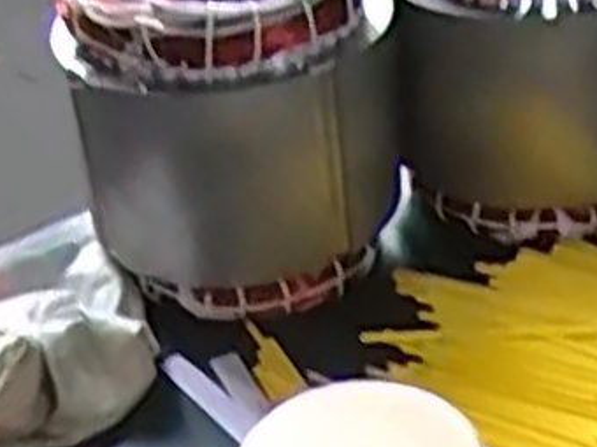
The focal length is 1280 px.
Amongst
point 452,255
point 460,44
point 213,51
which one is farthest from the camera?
point 452,255

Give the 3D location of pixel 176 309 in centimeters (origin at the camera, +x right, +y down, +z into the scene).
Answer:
(-6.0, 4.2, 62.9)

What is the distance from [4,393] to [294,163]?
0.536 ft

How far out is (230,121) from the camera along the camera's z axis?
57.2 cm

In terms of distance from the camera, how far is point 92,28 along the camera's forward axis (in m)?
0.585

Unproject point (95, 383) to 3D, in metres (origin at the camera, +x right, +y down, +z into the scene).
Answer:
(-0.089, 0.070, 0.558)

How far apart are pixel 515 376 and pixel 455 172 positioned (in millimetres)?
143

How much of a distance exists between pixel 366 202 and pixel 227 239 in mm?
69

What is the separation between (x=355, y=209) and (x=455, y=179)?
0.072 meters

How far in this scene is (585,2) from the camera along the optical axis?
585mm

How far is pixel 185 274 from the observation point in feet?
2.044

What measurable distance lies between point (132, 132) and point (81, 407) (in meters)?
0.128

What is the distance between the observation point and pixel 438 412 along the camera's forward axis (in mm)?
362

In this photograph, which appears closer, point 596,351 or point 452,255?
point 596,351

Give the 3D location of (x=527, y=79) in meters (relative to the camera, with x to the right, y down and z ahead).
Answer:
(0.110, -0.069, 0.613)

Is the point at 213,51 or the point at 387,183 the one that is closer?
the point at 213,51

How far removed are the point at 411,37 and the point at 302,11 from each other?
0.084 m

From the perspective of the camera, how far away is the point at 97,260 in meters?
0.649

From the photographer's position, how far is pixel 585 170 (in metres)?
0.630

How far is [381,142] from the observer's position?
2.034ft

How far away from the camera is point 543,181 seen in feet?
2.080

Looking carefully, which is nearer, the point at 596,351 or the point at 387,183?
the point at 596,351

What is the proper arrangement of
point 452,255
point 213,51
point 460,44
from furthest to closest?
point 452,255
point 460,44
point 213,51
